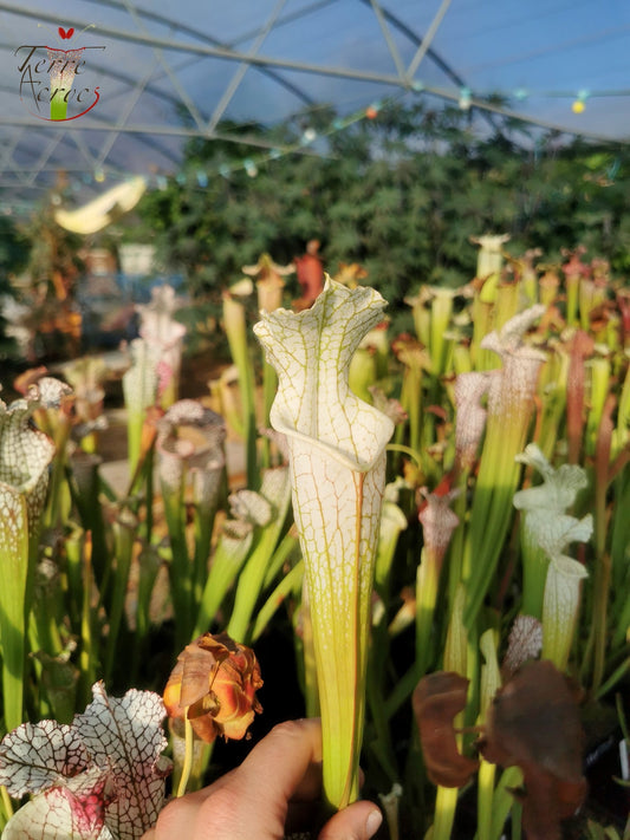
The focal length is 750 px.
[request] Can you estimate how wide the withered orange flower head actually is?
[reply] 0.043 metres.
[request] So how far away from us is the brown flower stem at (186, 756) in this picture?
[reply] 0.340 metres.
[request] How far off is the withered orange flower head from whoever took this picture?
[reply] 0.333 metres.
